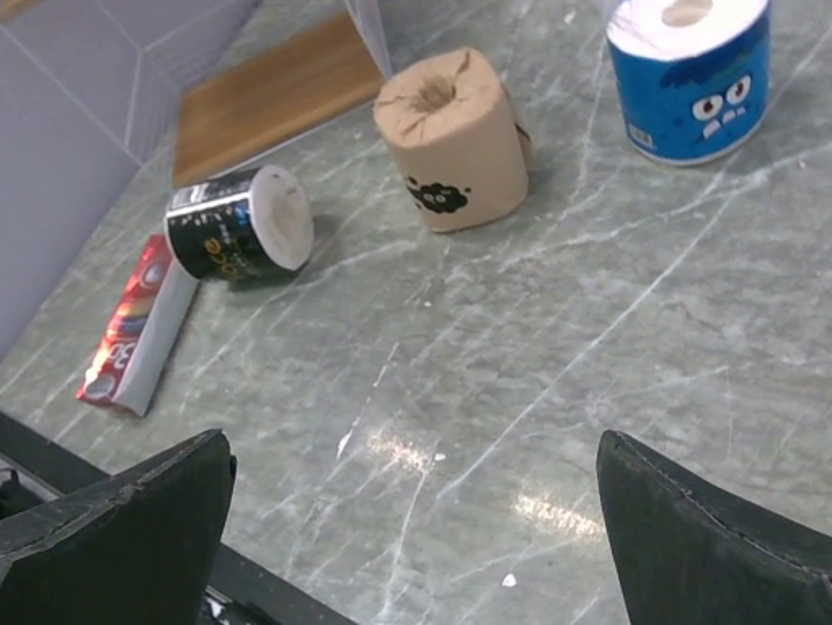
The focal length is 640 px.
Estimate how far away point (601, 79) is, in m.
0.608
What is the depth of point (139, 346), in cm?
61.8
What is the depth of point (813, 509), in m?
0.382
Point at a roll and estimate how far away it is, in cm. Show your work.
Pixel: (689, 39)
Endpoints: (615, 71), (769, 71)
Size in the image = 769 - 615 = 154 px
Physical size: about 11.2 cm
Distance = focal length * physical size / size in the image = 640 * 11.2 / 154 = 46.5 cm
